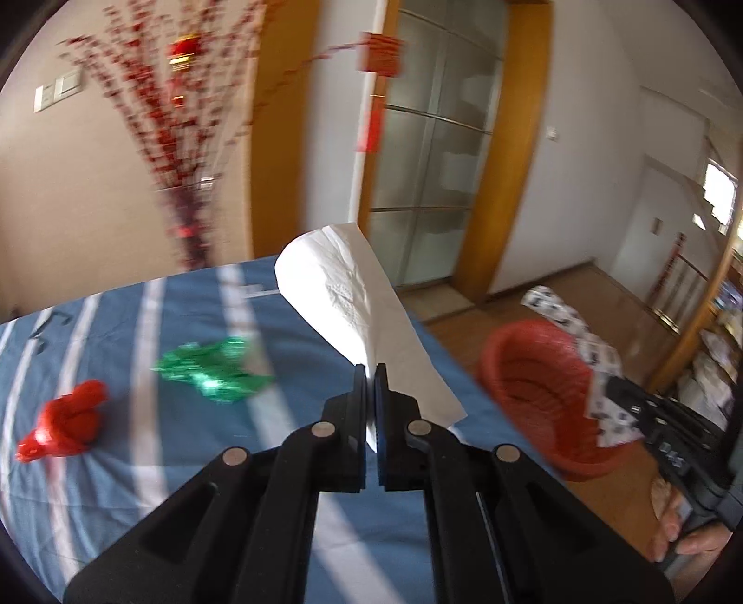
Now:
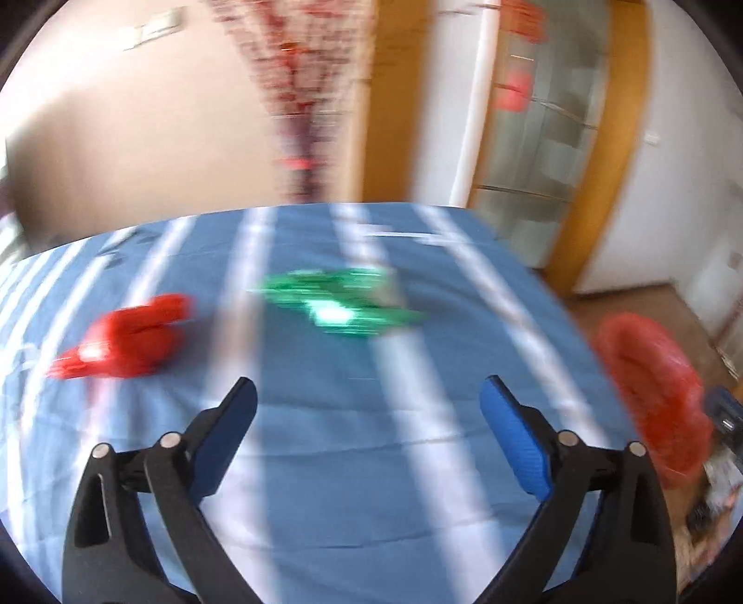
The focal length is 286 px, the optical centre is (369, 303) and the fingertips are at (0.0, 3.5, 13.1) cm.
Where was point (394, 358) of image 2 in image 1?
[263, 414]
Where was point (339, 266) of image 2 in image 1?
[220, 334]
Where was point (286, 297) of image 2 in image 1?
[178, 373]
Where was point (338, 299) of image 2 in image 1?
[207, 373]
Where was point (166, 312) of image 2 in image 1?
[90, 397]
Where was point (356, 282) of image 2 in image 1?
[226, 351]
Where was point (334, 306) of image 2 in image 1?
[208, 379]
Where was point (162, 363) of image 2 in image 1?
[94, 441]
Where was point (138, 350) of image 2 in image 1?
[76, 432]
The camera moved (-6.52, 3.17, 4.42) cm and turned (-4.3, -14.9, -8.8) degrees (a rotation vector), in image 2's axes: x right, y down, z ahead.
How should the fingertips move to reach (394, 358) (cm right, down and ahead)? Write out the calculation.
In image 1: (263, 414)
Lens distortion: too large to triangulate
Depth ≈ 22.0 cm
Right of the camera = (x − centre x) × depth ÷ focal length = (394 − 369) × 22.0 ÷ 286 = 1.9 cm
Down from the camera = (y − centre y) × depth ÷ focal length = (358 − 303) × 22.0 ÷ 286 = 4.2 cm
Offset = (right, down, depth) − fingertips = (1.9, 4.2, 22.0) − (0.0, 3.5, 13.1) = (1.9, 0.7, 8.9) cm
Between the fingers? no
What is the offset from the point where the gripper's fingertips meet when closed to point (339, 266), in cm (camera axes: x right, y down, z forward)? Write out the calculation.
In image 1: (220, 334)
Lens distortion: too large to triangulate
Depth ≈ 30.2 cm
Right of the camera = (x − centre x) × depth ÷ focal length = (339 − 369) × 30.2 ÷ 286 = -3.2 cm
Down from the camera = (y − centre y) × depth ÷ focal length = (266 − 303) × 30.2 ÷ 286 = -3.9 cm
Offset = (right, down, depth) − fingertips = (-3.2, -3.9, 30.2) − (0.0, 3.5, 13.1) = (-3.2, -7.4, 17.1) cm
Between the fingers? no
